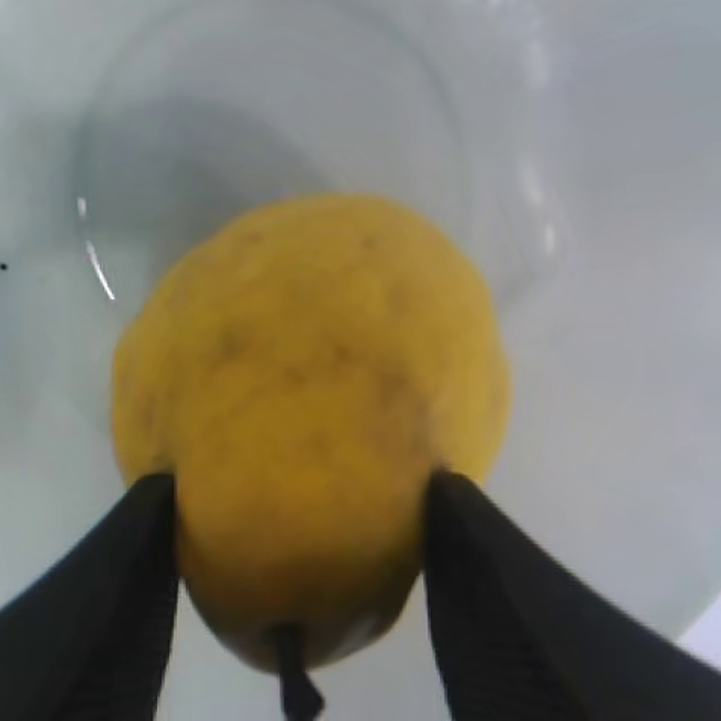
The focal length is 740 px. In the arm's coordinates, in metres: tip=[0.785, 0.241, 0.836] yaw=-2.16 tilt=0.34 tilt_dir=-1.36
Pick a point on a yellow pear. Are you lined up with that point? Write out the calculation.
Yellow pear: pixel (312, 434)
Going straight down, the gripper lands at: (303, 529)
Offset right in the image ≈ -0.003 m
Offset up in the image ≈ 0.021 m
Image right, in the arm's axes = (cos(yaw), sin(yaw)) = (cos(-2.16), sin(-2.16)) = (-0.556, -0.831)
Image up, in the arm's axes = (-sin(yaw), cos(yaw)) = (0.831, -0.556)
Move = offset right × image right + offset up × image up = -0.003 × (-0.556, -0.831) + 0.021 × (0.831, -0.556) = (0.019, -0.009) m
New position = tip + move = (0.785, 0.241) + (0.019, -0.009) = (0.804, 0.232) m
Length of the move = √(0.019² + (-0.009)²) = 0.021 m
Lined up (within 0.02 m)? 0.021 ≥ 0.02, so no
